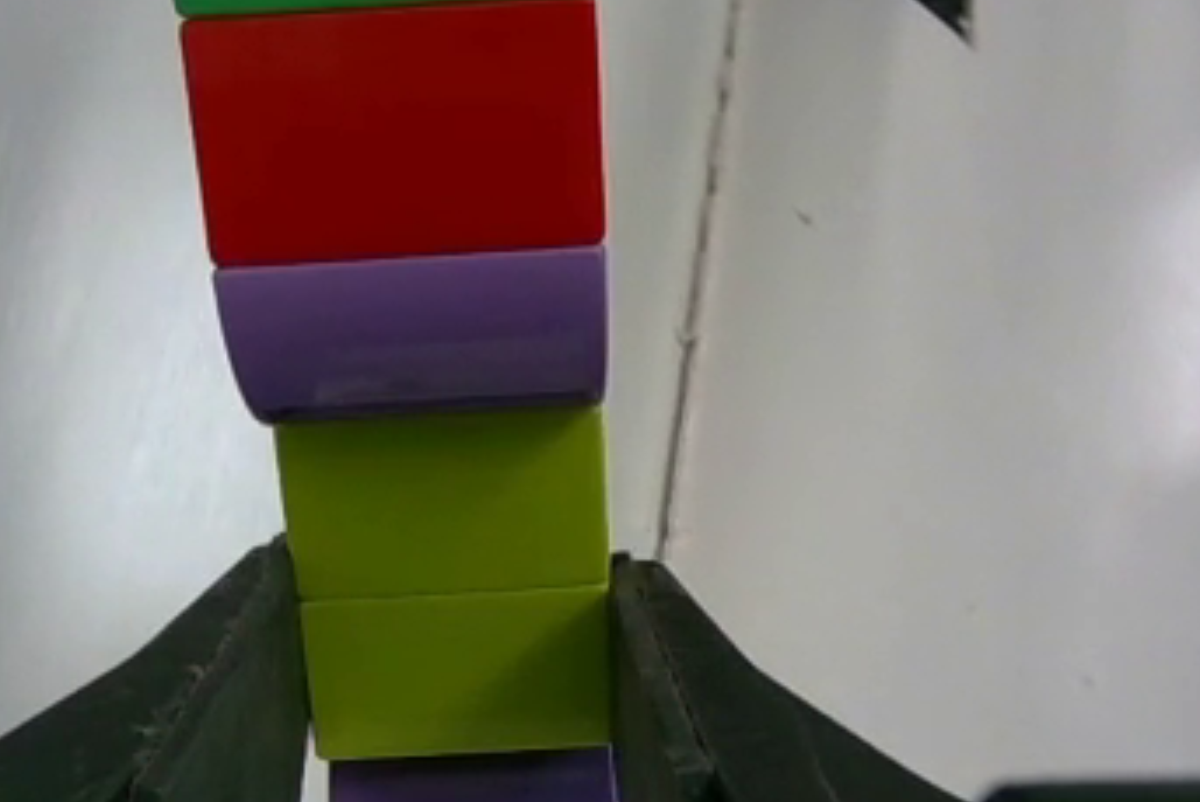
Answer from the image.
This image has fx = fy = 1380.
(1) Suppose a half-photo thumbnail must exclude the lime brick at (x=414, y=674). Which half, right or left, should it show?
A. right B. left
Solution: A
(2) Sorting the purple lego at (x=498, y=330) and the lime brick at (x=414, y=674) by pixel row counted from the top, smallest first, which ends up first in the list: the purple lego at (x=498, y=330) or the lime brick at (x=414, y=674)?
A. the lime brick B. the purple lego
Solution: B
